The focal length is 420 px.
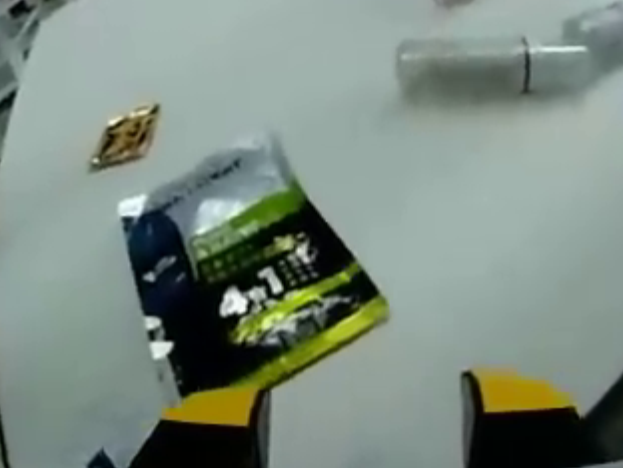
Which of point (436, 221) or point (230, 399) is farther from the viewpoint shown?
point (436, 221)

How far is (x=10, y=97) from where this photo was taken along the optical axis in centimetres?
144.0

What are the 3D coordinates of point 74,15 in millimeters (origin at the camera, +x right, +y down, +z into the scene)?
(-509, -426, 693)

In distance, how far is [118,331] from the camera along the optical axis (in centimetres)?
22.2

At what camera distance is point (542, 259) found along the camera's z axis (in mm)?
172

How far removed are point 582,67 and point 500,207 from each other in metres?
0.112

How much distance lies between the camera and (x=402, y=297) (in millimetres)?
185

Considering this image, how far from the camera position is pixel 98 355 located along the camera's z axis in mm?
218

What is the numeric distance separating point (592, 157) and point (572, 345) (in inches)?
4.21

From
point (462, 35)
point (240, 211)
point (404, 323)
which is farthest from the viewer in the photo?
point (462, 35)

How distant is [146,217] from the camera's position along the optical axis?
261 millimetres

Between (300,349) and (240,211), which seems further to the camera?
(240,211)

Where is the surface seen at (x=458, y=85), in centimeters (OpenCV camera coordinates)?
(8.9, -9.1, 23.7)

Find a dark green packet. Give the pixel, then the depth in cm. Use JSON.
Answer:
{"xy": [242, 261], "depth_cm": 21.8}

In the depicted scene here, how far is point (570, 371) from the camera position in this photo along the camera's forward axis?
0.467 ft

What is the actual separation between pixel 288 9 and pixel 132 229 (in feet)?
0.863

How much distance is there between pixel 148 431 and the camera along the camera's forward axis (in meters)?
0.185

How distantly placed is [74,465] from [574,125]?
34.3 cm
